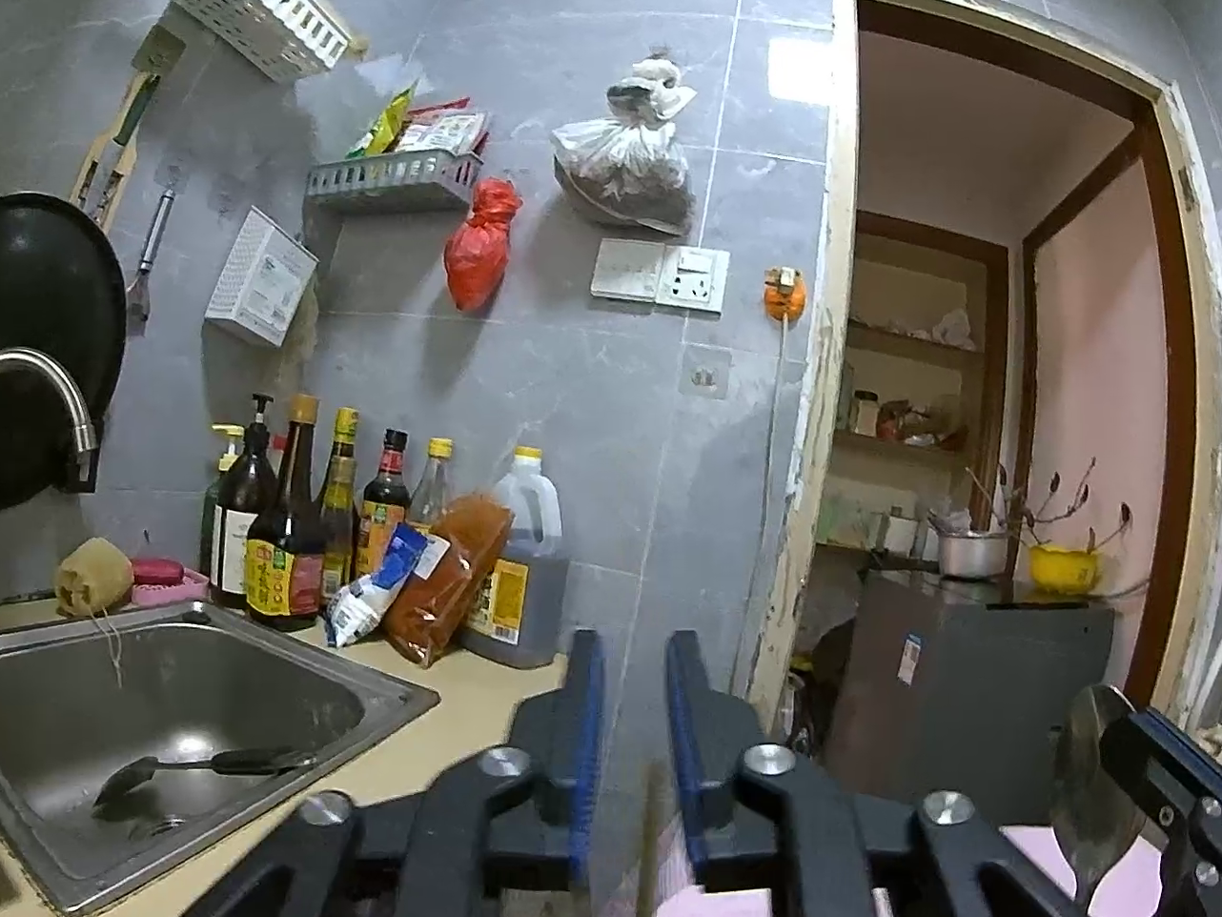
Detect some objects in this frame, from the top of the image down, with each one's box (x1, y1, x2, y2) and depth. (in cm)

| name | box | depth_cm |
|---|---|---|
| white plastic basket | [305, 150, 482, 213] | 66.3 |
| red plastic bag | [444, 178, 522, 312] | 68.4 |
| white plastic basket | [205, 208, 317, 347] | 60.5 |
| clear plastic jug | [459, 446, 569, 668] | 64.7 |
| brown plastic food bag | [384, 493, 513, 666] | 60.7 |
| yellow pot | [1029, 544, 1101, 595] | 110.4 |
| black ladle | [93, 747, 315, 806] | 32.7 |

